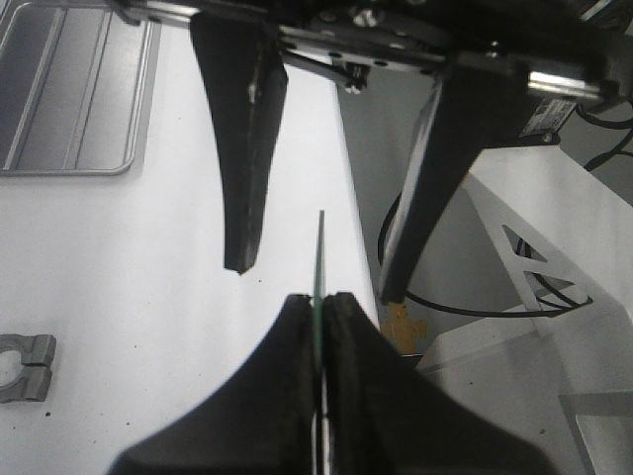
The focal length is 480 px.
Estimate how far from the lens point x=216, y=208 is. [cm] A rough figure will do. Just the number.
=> 39
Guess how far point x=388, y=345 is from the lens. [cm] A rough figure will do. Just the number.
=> 9
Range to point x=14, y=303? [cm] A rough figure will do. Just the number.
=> 33
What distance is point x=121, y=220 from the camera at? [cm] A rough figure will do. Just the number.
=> 38
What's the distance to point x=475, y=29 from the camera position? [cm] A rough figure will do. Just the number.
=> 13
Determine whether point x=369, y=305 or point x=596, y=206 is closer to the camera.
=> point x=369, y=305
